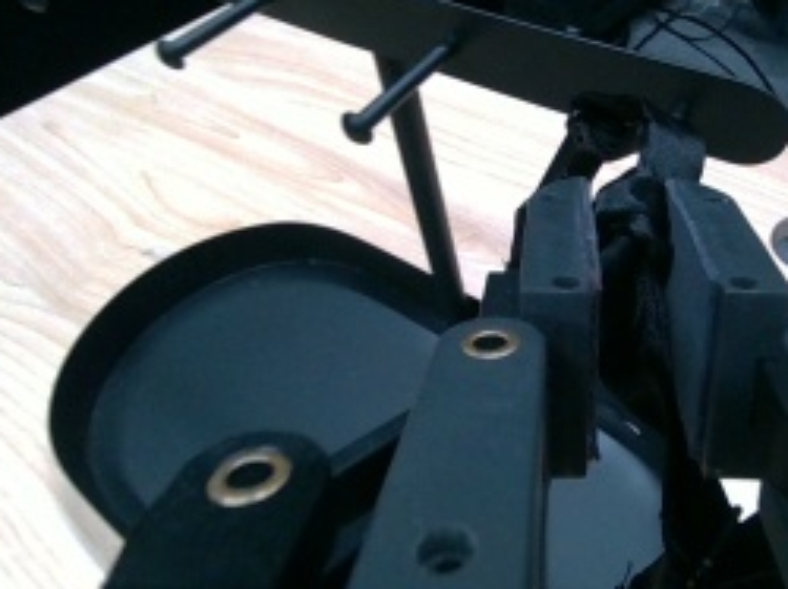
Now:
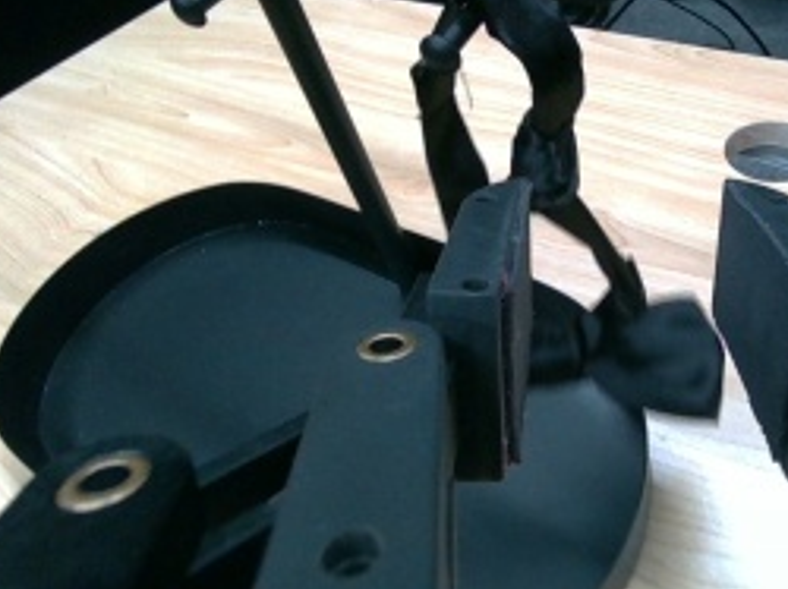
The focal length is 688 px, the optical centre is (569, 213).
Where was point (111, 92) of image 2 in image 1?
[161, 102]
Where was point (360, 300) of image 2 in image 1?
[413, 356]
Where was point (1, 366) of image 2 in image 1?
[59, 390]
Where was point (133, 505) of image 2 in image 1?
on the gripper
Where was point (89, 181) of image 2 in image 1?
[139, 194]
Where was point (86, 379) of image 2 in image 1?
[135, 407]
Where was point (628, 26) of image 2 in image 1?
hidden
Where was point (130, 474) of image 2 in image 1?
on the gripper
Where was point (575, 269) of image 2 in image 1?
hidden
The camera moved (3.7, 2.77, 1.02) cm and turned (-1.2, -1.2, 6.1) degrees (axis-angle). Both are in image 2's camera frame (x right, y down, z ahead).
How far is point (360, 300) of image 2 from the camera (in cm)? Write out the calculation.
Same point in image 1: (413, 356)
Lens distortion: small
Without the rotation = (413, 356) rotated by (1.2, 1.2, -6.1) degrees = (444, 355)
Parallax in x = 444 − 360 = 84 px
Pixels from centre = 444 − 569 = -125 px
Depth = (focal length × move right − pixels from centre × move ahead) ÷ parallax = (688 × 3.7 − (-125) × 1.02) ÷ 84 = (2545.6 − (-127.5)) ÷ 84 = 2673.1 ÷ 84 = 31.8 cm
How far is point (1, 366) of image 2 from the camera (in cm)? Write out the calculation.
Same point in image 1: (59, 390)
Lens distortion: small
Without the rotation = (59, 390) rotated by (1.2, 1.2, -6.1) degrees = (104, 423)
Parallax in x = 104 − 1 = 103 px
Pixels from centre = 104 − 569 = -465 px
Depth = (focal length × move right − pixels from centre × move ahead) ÷ parallax = (688 × 3.7 − (-465) × 1.02) ÷ 103 = (2545.6 − (-474.3)) ÷ 103 = 3019.9 ÷ 103 = 29.3 cm
